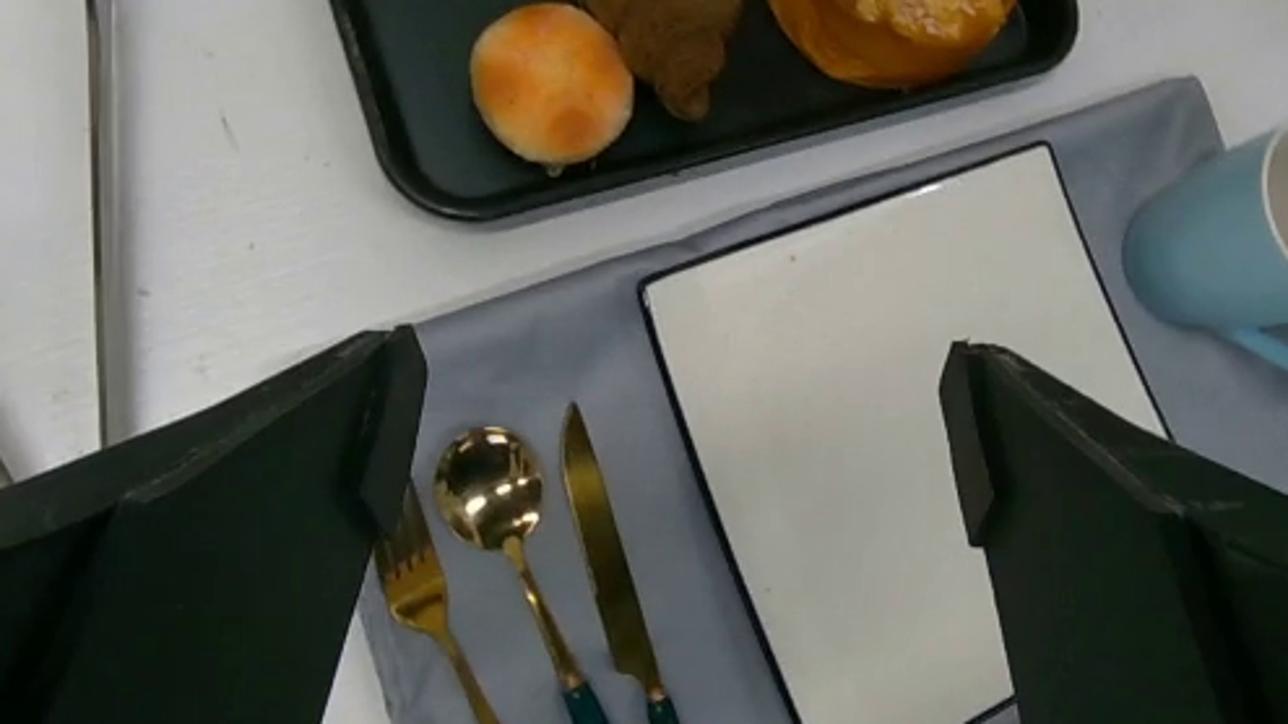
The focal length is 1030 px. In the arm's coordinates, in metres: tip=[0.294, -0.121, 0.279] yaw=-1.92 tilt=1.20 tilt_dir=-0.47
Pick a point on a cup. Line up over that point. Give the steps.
Cup: pixel (1276, 259)
Spot straight below the gripper: (510, 489)
Offset right in the image: about 0.286 m
Offset up in the image: about 0.089 m
Image right, in the arm's axes = (cos(yaw), sin(yaw)) = (cos(-1.92), sin(-1.92)) = (-0.342, -0.940)
Image up, in the arm's axes = (-sin(yaw), cos(yaw)) = (0.940, -0.342)
Move = offset right * image right + offset up * image up = 0.286 * (-0.342, -0.940) + 0.089 * (0.940, -0.342) = (-0.014, -0.299) m
Goal = tip + move = (0.294, -0.121) + (-0.014, -0.299) = (0.280, -0.420) m
Distance to move = sqrt((-0.014)^2 + (-0.299)^2) = 0.299 m
Already lined up (within 0.02 m)? 0.299 >= 0.02, so no
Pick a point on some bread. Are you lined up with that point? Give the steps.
Bread: pixel (547, 71)
Spot straight below the gripper: (510, 489)
Offset right in the image: about 0.002 m
Offset up in the image: about 0.158 m
Image right, in the arm's axes = (cos(yaw), sin(yaw)) = (cos(-1.92), sin(-1.92)) = (-0.342, -0.940)
Image up, in the arm's axes = (-sin(yaw), cos(yaw)) = (0.940, -0.342)
Move = offset right * image right + offset up * image up = 0.002 * (-0.342, -0.940) + 0.158 * (0.940, -0.342) = (0.148, -0.056) m
Goal = tip + move = (0.294, -0.121) + (0.148, -0.056) = (0.442, -0.177) m
Distance to move = sqrt(0.148^2 + (-0.056)^2) = 0.158 m
Lined up (within 0.02 m)? 0.158 >= 0.02, so no
